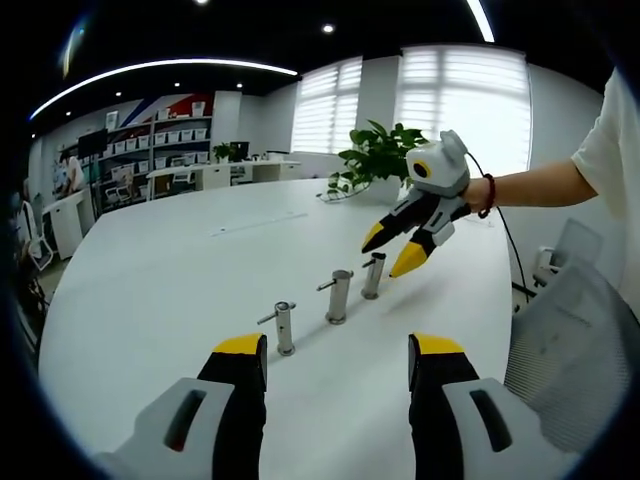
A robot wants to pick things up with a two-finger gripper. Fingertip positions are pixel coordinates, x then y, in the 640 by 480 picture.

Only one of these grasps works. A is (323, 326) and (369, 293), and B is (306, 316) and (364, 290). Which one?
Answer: B

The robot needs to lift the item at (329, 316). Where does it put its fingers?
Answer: [[324, 281], [353, 315]]

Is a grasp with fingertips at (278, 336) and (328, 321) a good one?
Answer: No

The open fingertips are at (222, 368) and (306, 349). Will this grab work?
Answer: No

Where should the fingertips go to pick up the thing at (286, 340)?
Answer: [[248, 343], [305, 319]]

